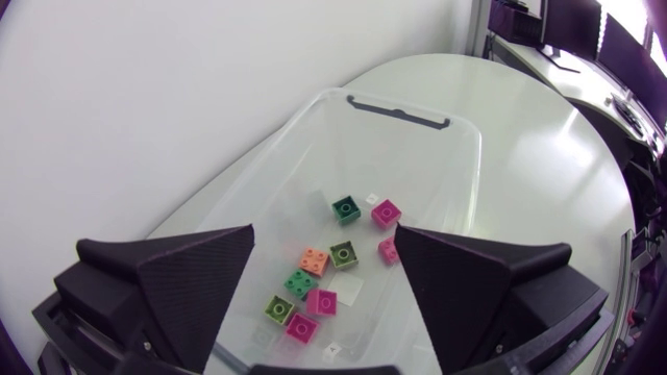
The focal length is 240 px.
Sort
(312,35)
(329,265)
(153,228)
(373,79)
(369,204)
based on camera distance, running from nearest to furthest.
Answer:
(329,265) < (369,204) < (153,228) < (312,35) < (373,79)

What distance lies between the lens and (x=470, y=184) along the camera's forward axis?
166 millimetres

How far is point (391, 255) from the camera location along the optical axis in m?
0.29

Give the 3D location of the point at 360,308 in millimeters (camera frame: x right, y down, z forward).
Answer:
(47, 179, 264)

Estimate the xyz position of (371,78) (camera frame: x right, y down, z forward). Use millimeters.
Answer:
(133, -255, 616)

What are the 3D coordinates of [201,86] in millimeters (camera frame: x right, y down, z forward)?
(-210, -143, 351)

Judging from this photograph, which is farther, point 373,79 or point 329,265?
point 373,79

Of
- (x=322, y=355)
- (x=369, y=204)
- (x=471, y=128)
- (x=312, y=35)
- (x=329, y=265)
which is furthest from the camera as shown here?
(x=312, y=35)

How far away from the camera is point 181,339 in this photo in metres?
0.05

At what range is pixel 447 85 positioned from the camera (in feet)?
1.84

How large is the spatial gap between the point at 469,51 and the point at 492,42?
50.9cm

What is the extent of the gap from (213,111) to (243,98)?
6.6 cm

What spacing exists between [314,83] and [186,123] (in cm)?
31.4

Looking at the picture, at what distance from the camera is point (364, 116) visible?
27.4 centimetres

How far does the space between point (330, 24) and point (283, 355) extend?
63.4 centimetres

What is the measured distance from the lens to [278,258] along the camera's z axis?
26.4 centimetres

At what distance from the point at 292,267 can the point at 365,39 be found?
1.971 feet

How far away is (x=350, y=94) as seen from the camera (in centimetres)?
26.5

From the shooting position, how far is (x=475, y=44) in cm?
66.3

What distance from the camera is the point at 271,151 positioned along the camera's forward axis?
0.729 ft

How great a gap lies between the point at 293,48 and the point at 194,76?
216 mm

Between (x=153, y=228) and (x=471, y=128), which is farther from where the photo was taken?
(x=153, y=228)
